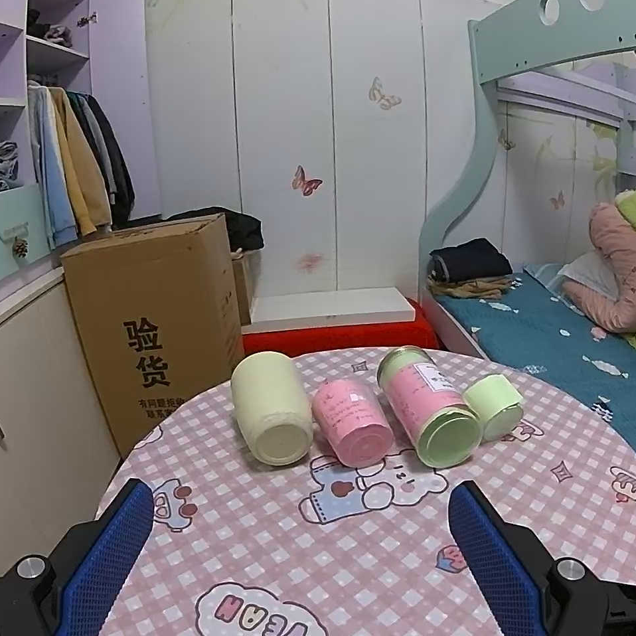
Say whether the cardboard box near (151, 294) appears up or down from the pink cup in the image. up
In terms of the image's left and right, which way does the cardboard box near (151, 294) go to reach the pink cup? right
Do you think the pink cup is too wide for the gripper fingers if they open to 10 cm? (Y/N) N
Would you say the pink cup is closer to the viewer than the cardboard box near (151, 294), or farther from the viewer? closer
